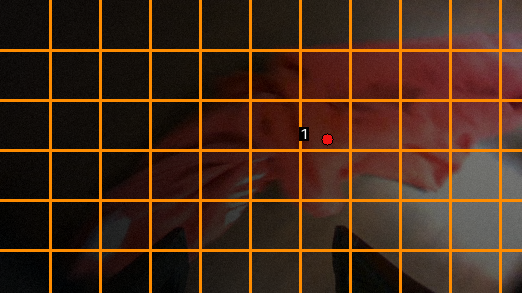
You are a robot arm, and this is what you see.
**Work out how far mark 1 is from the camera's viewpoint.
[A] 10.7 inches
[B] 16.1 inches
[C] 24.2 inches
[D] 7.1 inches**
[A]

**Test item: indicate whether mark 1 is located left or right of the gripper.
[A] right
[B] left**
[A]

